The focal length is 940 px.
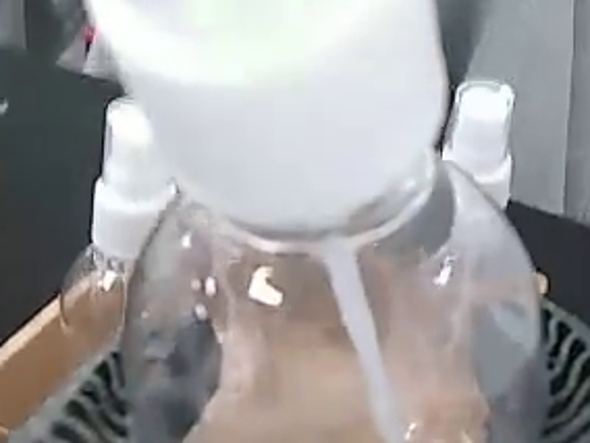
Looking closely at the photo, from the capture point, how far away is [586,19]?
2.110ft

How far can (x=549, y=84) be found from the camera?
2.082 ft

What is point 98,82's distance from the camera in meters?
0.520

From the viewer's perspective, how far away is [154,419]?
10.3 cm

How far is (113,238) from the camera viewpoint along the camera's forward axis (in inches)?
10.68

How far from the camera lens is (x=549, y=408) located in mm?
104

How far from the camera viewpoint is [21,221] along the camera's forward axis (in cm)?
42.8

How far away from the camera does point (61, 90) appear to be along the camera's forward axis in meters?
0.512
